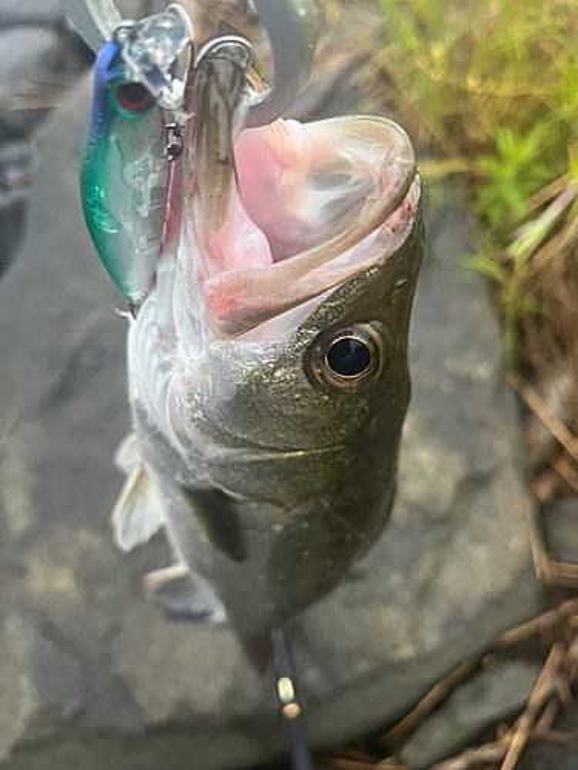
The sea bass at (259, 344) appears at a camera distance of 21.3 cm.
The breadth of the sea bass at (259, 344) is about 7.6 cm.
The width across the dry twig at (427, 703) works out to 0.7 cm.
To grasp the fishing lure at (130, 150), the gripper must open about 2.0 cm.
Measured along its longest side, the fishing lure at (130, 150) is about 6.5 cm.
